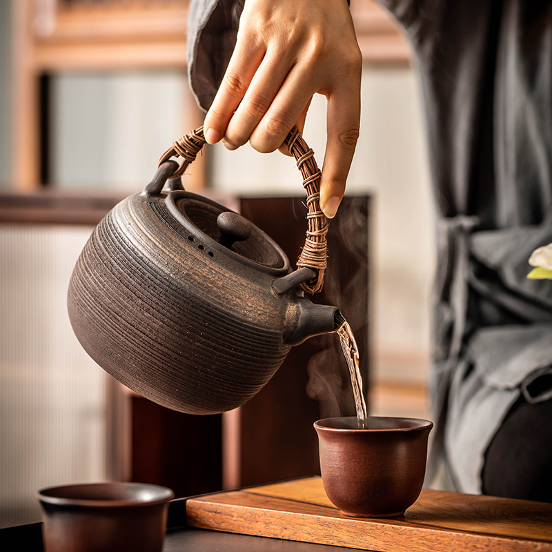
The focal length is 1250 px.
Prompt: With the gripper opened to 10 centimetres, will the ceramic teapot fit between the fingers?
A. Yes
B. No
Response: B.

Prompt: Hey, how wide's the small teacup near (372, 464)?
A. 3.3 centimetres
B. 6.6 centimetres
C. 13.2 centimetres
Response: B.

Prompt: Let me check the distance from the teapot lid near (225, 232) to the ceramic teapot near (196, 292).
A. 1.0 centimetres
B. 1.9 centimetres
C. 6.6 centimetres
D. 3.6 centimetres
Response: C.

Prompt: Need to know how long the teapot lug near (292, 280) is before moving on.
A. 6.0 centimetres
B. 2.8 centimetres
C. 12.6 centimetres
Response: B.

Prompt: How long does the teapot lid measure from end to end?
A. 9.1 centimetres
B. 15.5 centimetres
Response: A.

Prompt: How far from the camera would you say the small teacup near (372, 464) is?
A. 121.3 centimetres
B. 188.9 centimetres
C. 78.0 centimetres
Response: C.

